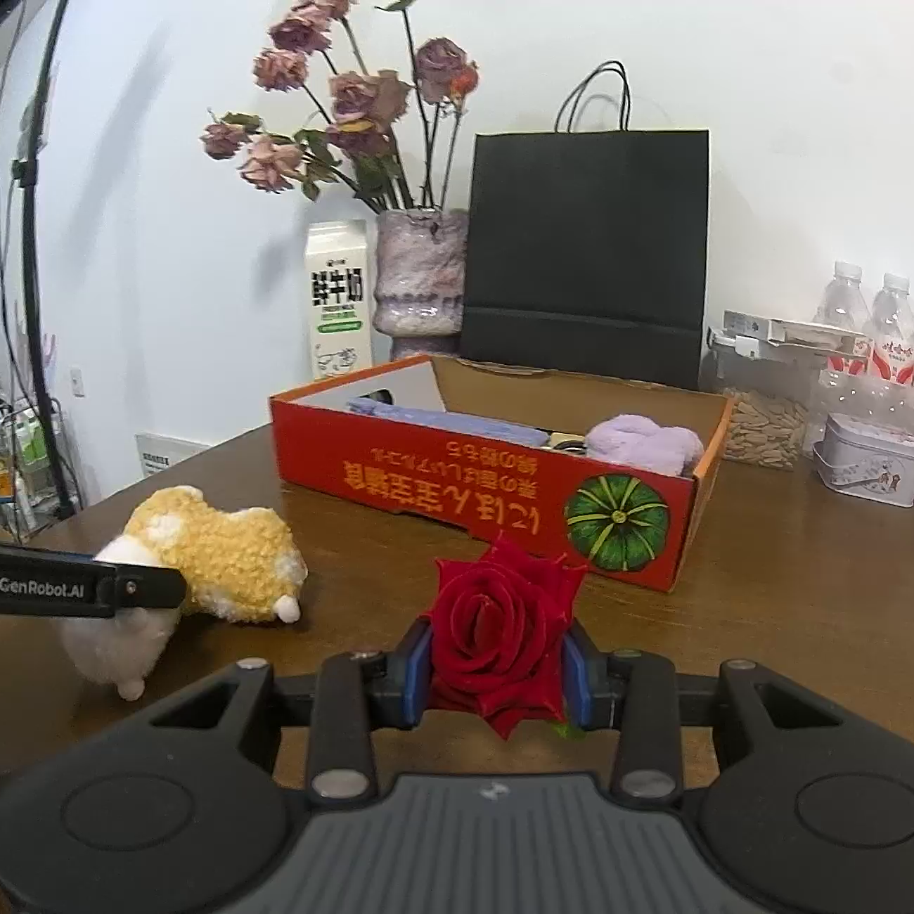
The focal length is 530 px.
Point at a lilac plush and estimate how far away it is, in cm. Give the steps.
Pixel: (626, 439)
Opposite edges: (589, 431), (700, 456)
Apparent size = √((700 − 589)² + (456 − 431)²) = 114 px
Physical size ≈ 6.3 cm
Distance from the camera = focal length × physical size / apparent size = 530 × 6.3 / 114 = 29.3 cm
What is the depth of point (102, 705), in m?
0.179
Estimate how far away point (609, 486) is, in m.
0.269
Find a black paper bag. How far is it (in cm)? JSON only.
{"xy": [586, 236], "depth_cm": 45.4}
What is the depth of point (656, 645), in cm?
24.1
